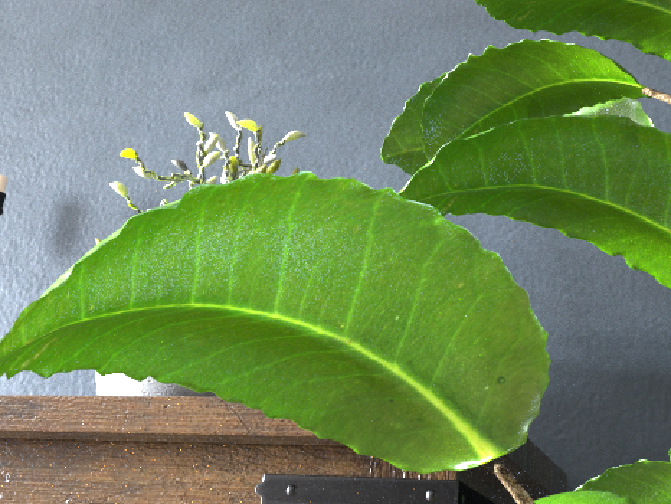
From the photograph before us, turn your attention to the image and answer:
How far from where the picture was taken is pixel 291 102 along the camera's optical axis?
1908 millimetres

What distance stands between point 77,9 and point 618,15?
4.34ft

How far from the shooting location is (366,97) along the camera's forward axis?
6.13 feet

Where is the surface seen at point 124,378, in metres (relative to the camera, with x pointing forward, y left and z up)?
(1.45, 0.24, -0.14)

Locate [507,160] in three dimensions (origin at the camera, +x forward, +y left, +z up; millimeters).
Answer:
(753, -101, 54)

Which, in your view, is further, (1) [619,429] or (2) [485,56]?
(1) [619,429]

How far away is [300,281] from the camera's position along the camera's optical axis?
53cm

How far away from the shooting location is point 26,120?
2062 mm

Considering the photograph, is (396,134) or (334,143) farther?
(334,143)

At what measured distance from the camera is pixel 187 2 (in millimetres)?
2030

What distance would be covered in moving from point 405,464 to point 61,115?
1537 mm

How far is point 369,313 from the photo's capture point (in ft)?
1.81

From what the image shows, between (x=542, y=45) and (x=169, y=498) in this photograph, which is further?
(x=169, y=498)

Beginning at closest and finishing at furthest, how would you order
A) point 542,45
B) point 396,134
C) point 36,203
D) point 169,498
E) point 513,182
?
point 513,182
point 542,45
point 396,134
point 169,498
point 36,203

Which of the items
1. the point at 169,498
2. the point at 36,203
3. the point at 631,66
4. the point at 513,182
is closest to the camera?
the point at 513,182

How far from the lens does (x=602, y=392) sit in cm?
162

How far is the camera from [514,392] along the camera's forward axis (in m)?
0.58

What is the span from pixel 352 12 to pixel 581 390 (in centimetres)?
67

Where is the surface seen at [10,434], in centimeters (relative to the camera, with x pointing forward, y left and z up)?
(136, 35, -20)

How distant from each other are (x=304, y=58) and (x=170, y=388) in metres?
0.68

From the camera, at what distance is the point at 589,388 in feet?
5.35

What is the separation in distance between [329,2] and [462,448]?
4.68 feet

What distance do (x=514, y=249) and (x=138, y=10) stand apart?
0.76 meters
